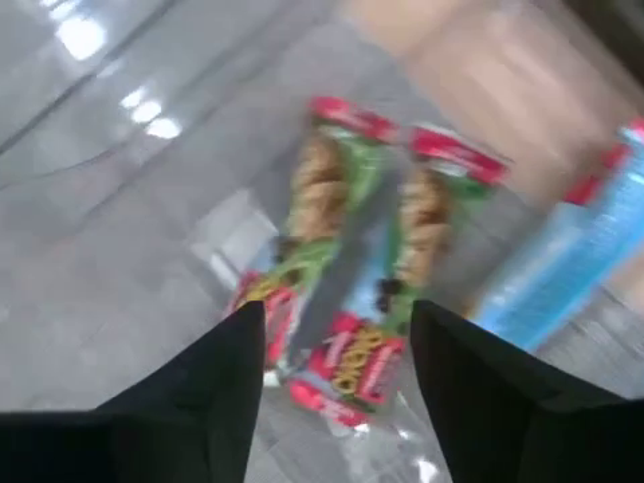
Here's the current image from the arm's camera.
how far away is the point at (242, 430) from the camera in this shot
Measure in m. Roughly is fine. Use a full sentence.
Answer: Measured from the camera, the point at (242, 430) is 0.08 m away.
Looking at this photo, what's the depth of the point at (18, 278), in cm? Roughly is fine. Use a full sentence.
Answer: The z-distance from the camera to the point at (18, 278) is 22 cm.
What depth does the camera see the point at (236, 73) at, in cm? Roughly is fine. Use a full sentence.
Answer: The distance from the camera to the point at (236, 73) is 22 cm.
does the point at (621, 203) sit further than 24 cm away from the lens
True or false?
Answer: False.
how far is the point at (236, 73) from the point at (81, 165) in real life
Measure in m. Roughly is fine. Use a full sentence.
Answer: Measured in 3D, the distance from the point at (81, 165) to the point at (236, 73) is 0.10 m.
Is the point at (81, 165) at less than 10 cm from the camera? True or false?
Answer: False.
